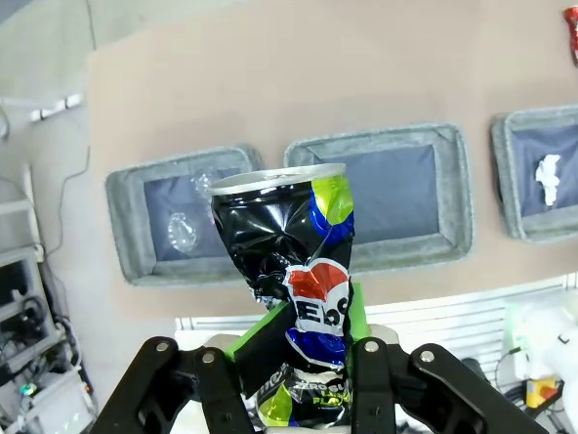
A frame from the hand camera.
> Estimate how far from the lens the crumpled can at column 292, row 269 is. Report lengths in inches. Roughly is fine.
Around 4 inches.
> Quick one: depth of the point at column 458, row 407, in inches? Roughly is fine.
I'd say 3 inches.
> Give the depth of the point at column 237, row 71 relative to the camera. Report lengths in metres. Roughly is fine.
Estimated at 0.61 metres.
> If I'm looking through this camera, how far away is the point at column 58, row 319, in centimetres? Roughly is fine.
186 centimetres.
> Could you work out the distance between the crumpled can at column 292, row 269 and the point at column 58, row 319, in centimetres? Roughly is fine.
Approximately 237 centimetres.
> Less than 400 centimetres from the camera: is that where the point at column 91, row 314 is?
yes
